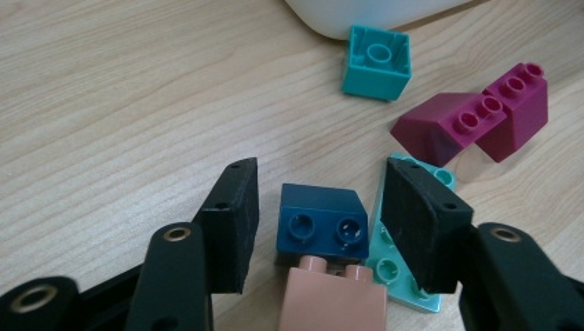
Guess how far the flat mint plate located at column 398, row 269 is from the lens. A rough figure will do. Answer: Estimated at 114 mm.
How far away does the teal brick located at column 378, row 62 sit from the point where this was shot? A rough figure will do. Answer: About 153 mm.
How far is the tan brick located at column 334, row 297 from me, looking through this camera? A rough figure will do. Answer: 90 mm.
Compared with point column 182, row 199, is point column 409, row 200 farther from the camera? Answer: Nope
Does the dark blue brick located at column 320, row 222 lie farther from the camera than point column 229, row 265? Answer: Yep
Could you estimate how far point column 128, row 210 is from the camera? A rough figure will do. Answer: Somewhere near 129 mm.
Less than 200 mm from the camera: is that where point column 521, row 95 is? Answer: Yep
